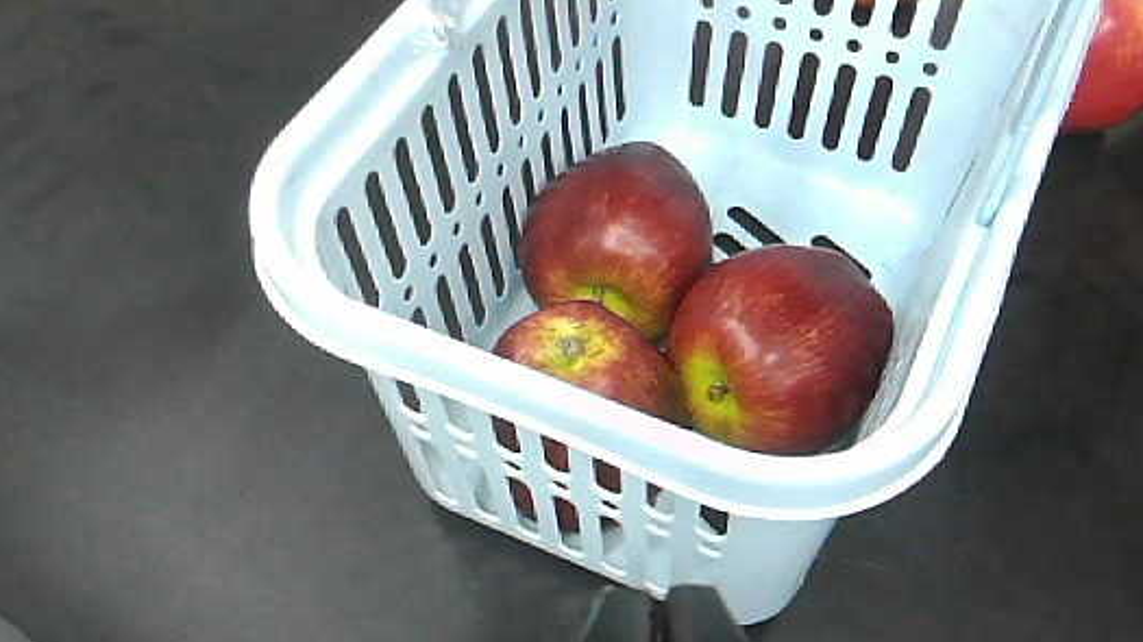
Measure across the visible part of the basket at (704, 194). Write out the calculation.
Actual size ~ 19.2 cm
Endpoints: (340, 72), (1002, 295)
Size in the image = sqrt((1002 - 340)**2 + (295 - 72)**2) = 699 px
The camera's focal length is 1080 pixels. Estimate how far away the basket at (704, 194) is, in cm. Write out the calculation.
Depth = focal length * actual size / size in the image = 1080 * 19.2 / 699 = 29.7 cm
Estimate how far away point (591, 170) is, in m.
0.396
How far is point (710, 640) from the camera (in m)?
0.103
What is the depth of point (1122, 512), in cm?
42.3
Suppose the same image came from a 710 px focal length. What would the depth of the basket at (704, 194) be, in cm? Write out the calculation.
Depth = focal length * actual size / size in the image = 710 * 19.2 / 699 = 19.5 cm
